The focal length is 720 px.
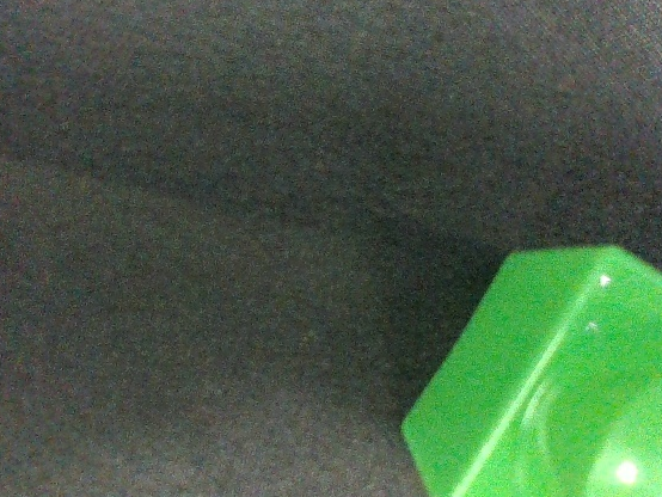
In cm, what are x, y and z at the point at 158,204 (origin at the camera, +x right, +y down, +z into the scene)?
(-2.5, -0.6, 10.7)

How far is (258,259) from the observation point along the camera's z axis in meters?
0.11

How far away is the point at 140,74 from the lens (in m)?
0.11

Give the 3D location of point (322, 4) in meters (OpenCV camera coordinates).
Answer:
(-0.001, -0.036, 0.107)

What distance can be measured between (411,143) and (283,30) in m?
0.03

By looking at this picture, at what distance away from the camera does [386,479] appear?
0.11 metres

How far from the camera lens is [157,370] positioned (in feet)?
0.35

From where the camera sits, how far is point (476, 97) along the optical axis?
0.351 feet

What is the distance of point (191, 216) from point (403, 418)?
43 mm

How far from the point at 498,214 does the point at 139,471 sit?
65 millimetres

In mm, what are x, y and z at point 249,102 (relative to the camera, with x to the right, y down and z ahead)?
(-12, -22, 107)

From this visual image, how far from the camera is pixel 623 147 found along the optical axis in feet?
0.35

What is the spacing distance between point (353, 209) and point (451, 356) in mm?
26

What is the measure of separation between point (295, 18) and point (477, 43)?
0.03 meters

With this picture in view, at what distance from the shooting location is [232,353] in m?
0.11

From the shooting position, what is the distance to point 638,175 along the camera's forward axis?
0.351 ft

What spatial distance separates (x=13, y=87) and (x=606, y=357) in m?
0.09

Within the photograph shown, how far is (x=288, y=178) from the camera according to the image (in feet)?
0.35
